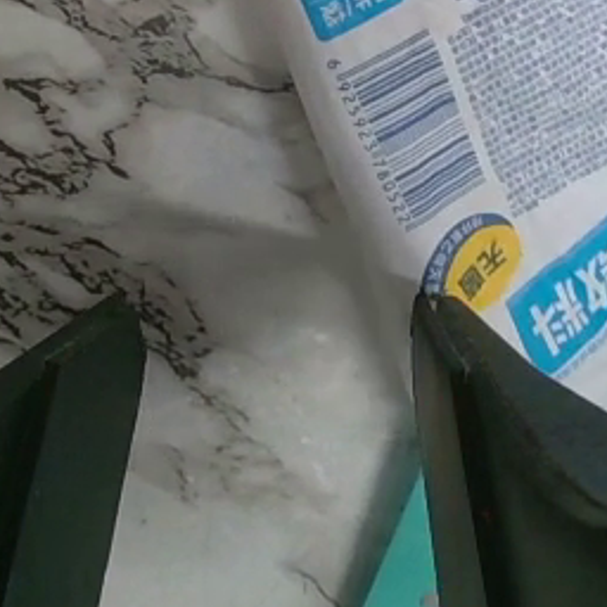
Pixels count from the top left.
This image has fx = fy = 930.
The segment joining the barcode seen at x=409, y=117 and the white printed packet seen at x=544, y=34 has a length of 2.6 cm.
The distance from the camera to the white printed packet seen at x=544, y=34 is 14.6 cm.
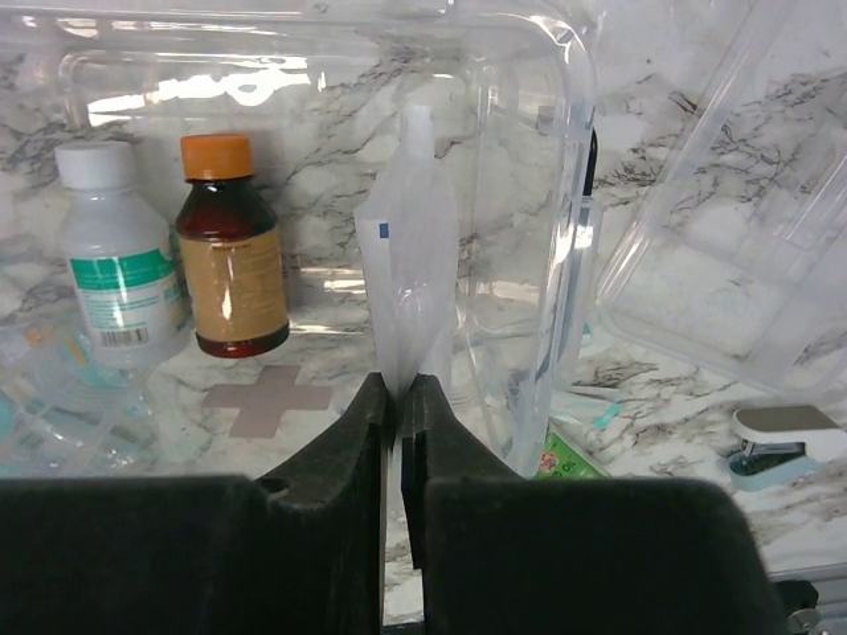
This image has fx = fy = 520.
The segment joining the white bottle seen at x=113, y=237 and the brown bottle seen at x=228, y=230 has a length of 4.9 cm.
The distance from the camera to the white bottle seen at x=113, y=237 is 22.0 cm.
